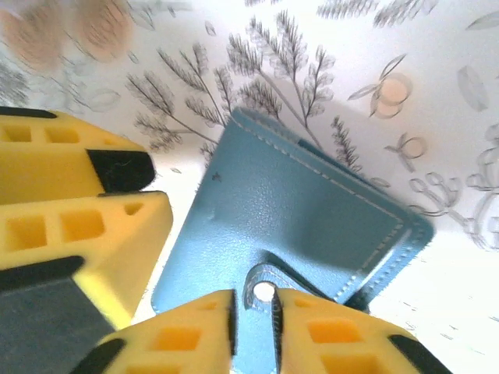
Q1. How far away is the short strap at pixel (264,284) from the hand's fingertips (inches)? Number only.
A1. 0.8

